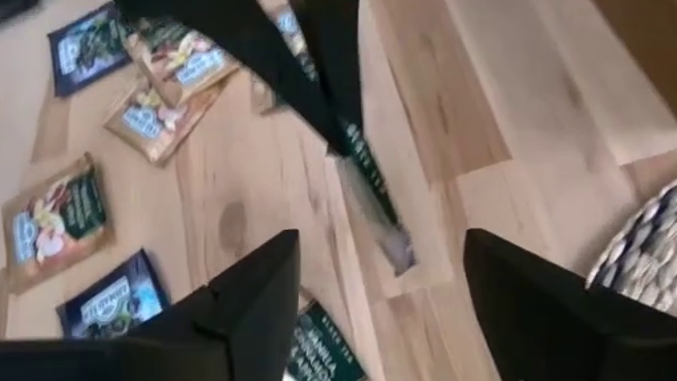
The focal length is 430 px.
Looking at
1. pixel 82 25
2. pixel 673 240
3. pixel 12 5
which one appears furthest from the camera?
pixel 82 25

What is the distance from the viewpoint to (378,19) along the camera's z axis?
26.0cm

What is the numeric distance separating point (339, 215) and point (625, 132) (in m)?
0.146

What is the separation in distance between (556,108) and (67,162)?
1.005 feet

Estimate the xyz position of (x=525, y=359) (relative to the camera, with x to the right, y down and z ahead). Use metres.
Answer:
(0.034, 0.031, 0.079)

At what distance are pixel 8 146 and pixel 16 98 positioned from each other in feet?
0.136

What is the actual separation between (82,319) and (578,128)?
28.4cm

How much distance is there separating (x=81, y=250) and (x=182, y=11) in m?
0.221

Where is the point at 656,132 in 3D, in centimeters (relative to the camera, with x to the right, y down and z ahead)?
(15.0, -2.7, 19.7)

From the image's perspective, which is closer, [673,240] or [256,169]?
[673,240]

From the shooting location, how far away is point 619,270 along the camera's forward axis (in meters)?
0.180

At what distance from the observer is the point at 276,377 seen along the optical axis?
86 millimetres

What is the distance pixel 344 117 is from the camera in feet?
0.439

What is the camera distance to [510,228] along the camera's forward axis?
0.203 metres

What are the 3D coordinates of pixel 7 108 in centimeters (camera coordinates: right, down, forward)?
(-25.2, -6.3, 32.9)

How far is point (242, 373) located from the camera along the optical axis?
6.6 centimetres

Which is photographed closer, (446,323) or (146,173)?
(446,323)

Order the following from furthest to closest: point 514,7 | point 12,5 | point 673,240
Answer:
point 514,7 > point 673,240 > point 12,5

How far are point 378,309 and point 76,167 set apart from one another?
21.9 cm

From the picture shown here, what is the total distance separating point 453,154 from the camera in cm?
22.1

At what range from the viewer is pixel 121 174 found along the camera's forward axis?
278 millimetres

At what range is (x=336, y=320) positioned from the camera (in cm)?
21.3

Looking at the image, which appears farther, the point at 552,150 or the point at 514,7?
the point at 514,7
